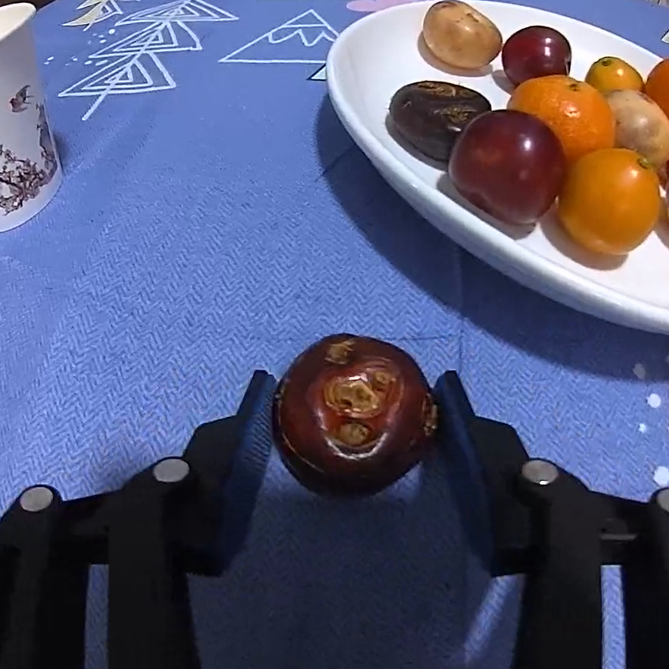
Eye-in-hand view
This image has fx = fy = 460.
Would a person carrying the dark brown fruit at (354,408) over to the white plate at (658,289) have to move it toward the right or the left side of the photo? right
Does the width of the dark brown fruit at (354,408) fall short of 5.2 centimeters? yes
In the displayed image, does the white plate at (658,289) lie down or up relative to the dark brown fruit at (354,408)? up
